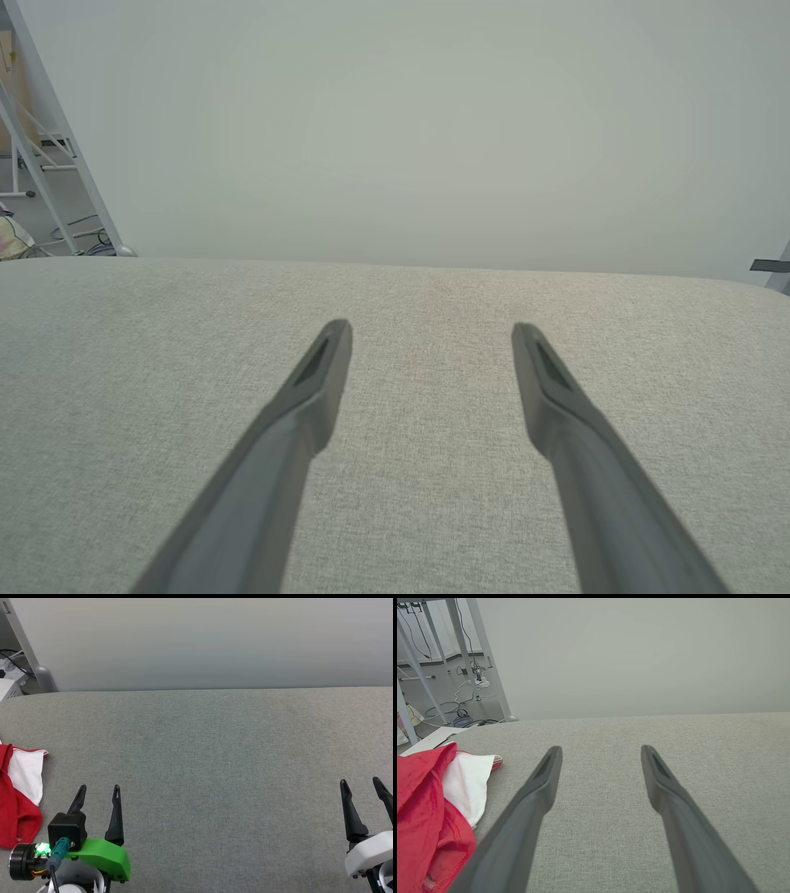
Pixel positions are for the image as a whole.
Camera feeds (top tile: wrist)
Query: Depth reading at point x=702, y=156?
Result: Approximately 51.9 cm
Query: Tell me the distance from the camera to point x=483, y=482.
Result: Approximately 23.4 cm
Query: So how far away from us is point x=28, y=301 in this picture?
Result: Approximately 43.8 cm
Query: How far off is point x=526, y=162 from whoever took this picture?
Result: Approximately 57.2 cm
Query: hey which is further back, point x=629, y=174 or point x=3, y=518
Result: Point x=629, y=174
